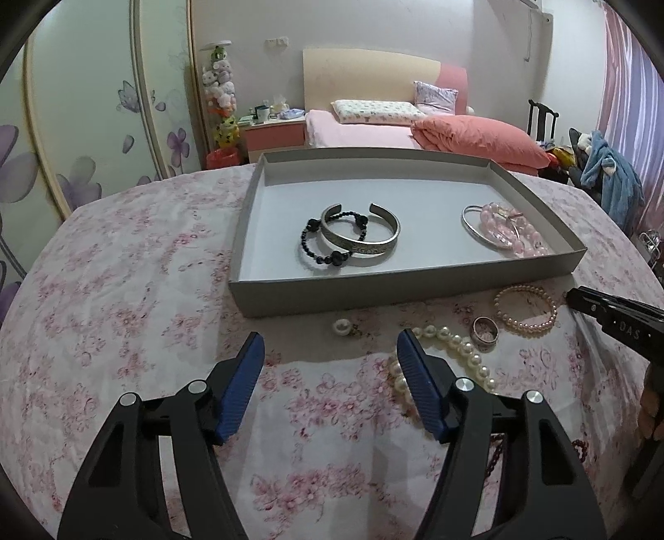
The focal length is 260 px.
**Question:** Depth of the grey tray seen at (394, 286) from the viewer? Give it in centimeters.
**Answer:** 14.8

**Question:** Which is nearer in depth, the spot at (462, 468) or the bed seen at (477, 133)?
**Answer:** spot at (462, 468)

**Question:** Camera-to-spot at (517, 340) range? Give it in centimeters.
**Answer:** 14.0

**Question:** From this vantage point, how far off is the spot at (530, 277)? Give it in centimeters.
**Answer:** 16.7

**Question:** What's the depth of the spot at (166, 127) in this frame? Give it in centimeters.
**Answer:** 113.9

